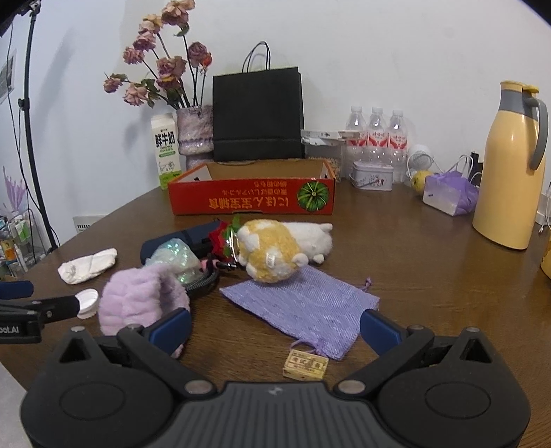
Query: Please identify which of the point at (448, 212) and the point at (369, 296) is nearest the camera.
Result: The point at (369, 296), I think.
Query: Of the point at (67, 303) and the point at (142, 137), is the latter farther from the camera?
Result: yes
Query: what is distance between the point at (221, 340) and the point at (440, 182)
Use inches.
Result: About 21.6 inches, straight-line.
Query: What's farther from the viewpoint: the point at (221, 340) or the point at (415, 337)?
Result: The point at (221, 340), it's more distant.
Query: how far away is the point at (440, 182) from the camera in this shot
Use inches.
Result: Estimated at 19.7 inches.
